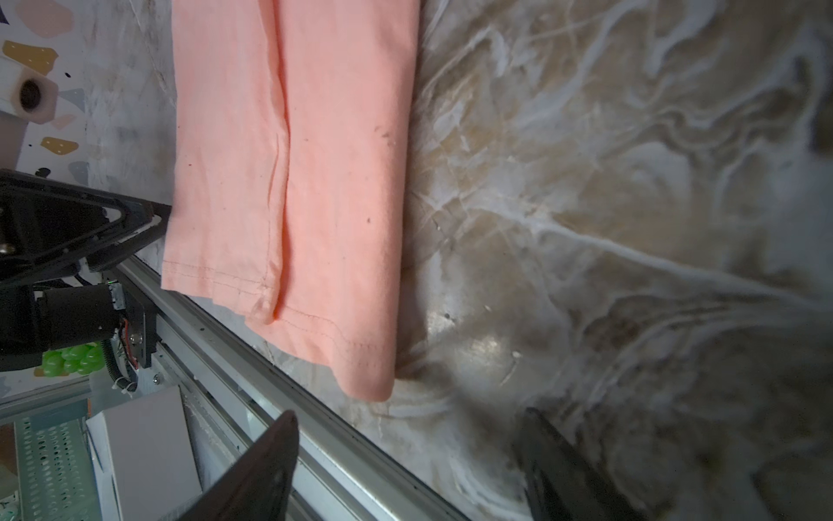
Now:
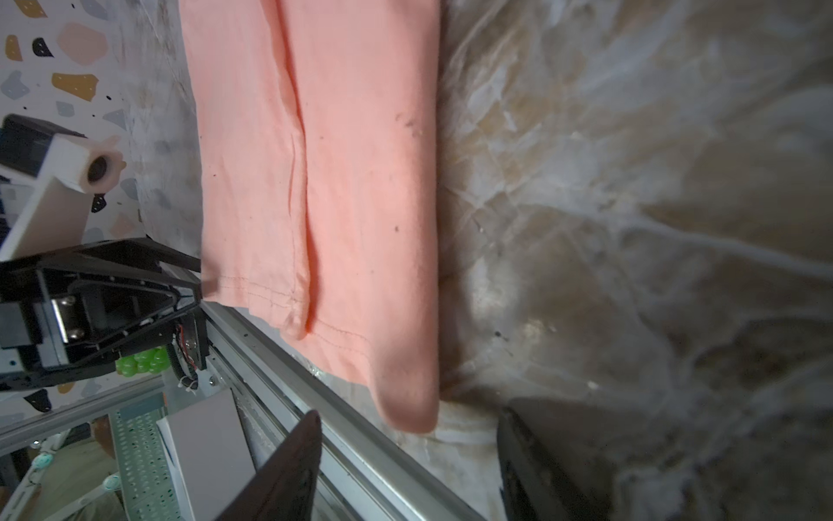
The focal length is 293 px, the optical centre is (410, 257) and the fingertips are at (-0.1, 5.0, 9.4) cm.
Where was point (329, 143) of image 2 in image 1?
[313, 145]
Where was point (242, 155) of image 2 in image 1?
[222, 148]
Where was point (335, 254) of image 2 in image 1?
[309, 245]
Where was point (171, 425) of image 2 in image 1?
[107, 420]
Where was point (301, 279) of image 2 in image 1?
[274, 267]
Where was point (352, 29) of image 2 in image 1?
[343, 53]
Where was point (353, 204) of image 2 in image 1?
[331, 199]
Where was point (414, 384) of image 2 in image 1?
[375, 360]
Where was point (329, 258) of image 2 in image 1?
[303, 248]
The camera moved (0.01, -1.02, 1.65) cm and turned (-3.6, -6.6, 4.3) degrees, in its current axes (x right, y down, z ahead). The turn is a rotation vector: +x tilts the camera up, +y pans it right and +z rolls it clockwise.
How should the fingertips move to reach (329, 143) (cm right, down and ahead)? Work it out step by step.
Match in image 1: (313, 145)
Lens distortion: small
Without the rotation = (313, 145) rotated by (3.6, 6.6, -4.3) degrees = (339, 134)
Parallax in x = 339 - 329 = 10 px
Pixels from centre = 339 - 410 = -71 px
Depth = (focal length × move right - pixels from centre × move ahead) / parallax = (293 × 0.01 - (-71) × 1.65) / 10 = (2.93 - (-117.15)) / 10 = 120.08 / 10 = 12.0 cm
Right of the camera ≈ -3.3 cm
Down from the camera ≈ -4.4 cm
From the fingertips = (right, down, depth) - fingertips = (-3.3, -4.4, 12.0) - (-0.1, 5.0, 9.4) = (-3.2, -9.4, 2.6) cm
Would the fingertips close on that exact spot? no
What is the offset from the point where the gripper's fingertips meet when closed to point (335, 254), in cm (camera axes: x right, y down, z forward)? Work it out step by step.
Match in image 1: (309, 245)
Lens distortion: small, but non-square pixels can throw off triangulation
Depth by eye ≈ 12.7 cm
Right of the camera = (x - centre x) × depth / focal length = (335 - 410) × 12.7 / 293 = -3.3 cm
Down from the camera = (y - centre y) × depth / focal length = (254 - 257) × 12.7 / 293 = -0.1 cm
From the fingertips = (right, down, depth) - fingertips = (-3.3, -0.1, 12.7) - (-0.1, 5.0, 9.4) = (-3.2, -5.1, 3.3) cm
Would the fingertips close on that exact spot? no
